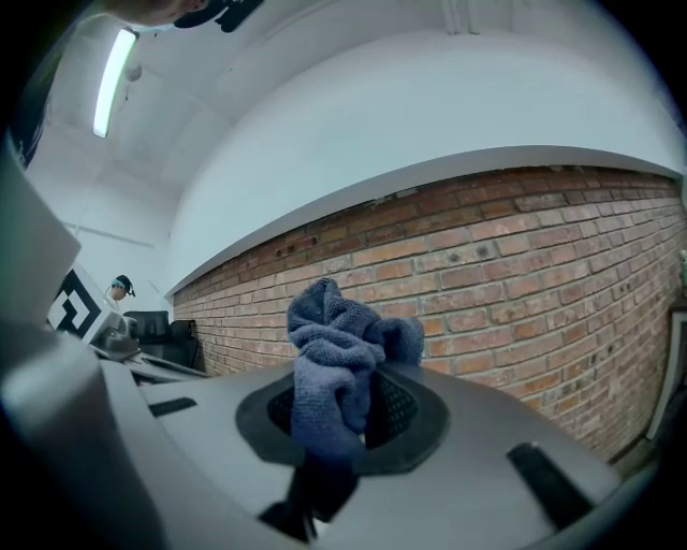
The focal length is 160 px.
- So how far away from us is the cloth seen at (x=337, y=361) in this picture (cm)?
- 7.4 cm
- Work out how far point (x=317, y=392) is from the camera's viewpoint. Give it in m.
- 0.064 m
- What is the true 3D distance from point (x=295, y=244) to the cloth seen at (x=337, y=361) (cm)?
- 64.6 cm
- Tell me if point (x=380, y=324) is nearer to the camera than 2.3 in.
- no
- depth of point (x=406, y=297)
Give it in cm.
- 45.0 cm
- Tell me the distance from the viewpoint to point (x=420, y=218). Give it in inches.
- 18.2 in
